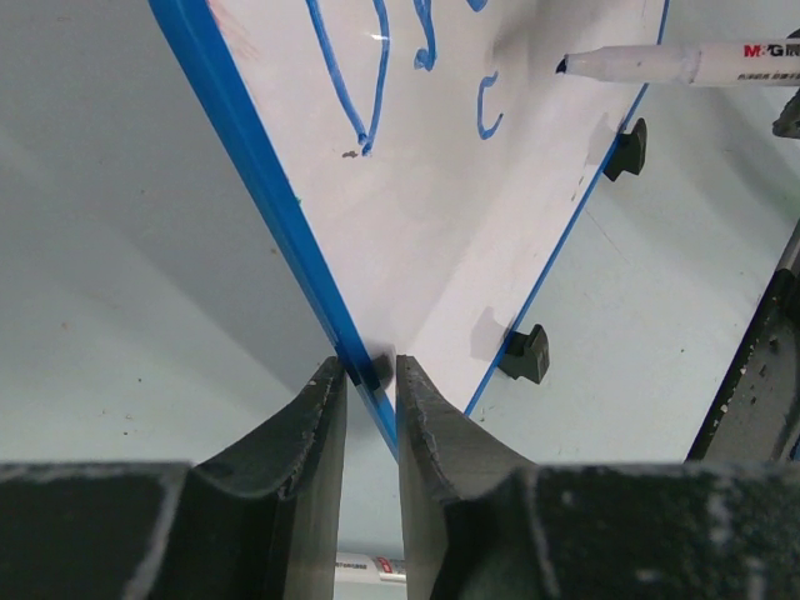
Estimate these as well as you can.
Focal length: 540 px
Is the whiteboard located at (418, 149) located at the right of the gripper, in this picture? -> yes
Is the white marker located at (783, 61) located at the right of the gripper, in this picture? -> yes
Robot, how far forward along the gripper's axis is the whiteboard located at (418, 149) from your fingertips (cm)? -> That'd be 2.8 cm.
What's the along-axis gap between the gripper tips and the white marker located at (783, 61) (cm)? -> Roughly 3.8 cm ahead of the tips.
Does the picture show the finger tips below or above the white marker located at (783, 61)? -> In the picture, the finger tips are below the white marker located at (783, 61).
